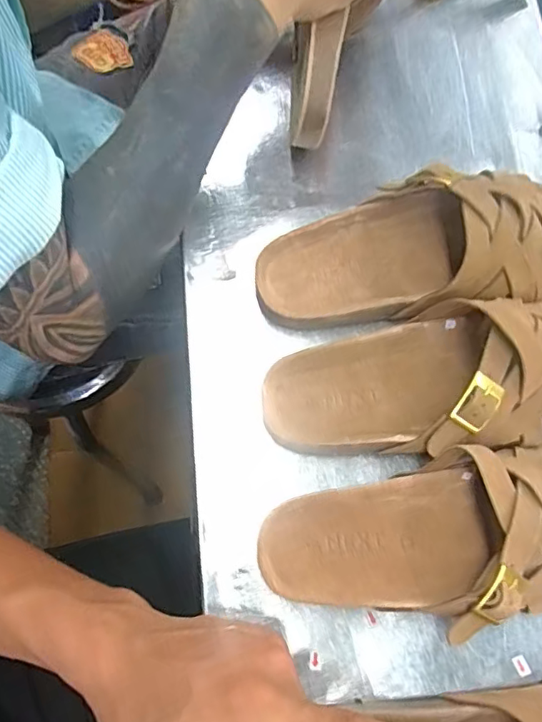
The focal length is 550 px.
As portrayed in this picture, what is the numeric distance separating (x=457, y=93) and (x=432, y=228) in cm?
13.5

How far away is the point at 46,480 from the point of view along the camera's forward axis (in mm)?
1083

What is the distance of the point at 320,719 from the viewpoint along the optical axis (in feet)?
0.729

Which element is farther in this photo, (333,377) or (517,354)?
(333,377)

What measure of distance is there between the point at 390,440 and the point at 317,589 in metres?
0.100

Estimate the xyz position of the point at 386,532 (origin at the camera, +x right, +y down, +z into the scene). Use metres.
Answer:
(0.071, 0.106, 0.328)

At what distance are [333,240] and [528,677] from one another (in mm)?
306

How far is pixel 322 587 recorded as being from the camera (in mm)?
311

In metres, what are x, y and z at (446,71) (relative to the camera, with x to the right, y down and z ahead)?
(0.138, -0.224, 0.467)

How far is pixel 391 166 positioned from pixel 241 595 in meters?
0.331

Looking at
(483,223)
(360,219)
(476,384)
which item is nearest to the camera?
(476,384)

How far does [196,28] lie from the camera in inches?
13.10

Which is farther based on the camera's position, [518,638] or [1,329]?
[1,329]

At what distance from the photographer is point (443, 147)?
0.444 m

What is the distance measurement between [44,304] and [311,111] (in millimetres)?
213

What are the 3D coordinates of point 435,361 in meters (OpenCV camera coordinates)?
(0.107, 0.002, 0.363)

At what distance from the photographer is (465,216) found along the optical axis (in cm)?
35.3

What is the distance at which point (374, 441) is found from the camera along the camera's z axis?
33.4 centimetres

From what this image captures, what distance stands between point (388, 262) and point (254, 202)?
11.0 cm

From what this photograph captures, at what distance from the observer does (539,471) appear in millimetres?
308

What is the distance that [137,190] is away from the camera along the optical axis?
0.352m

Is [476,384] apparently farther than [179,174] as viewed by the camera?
No

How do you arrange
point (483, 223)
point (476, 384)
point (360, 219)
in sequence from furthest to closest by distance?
1. point (360, 219)
2. point (483, 223)
3. point (476, 384)
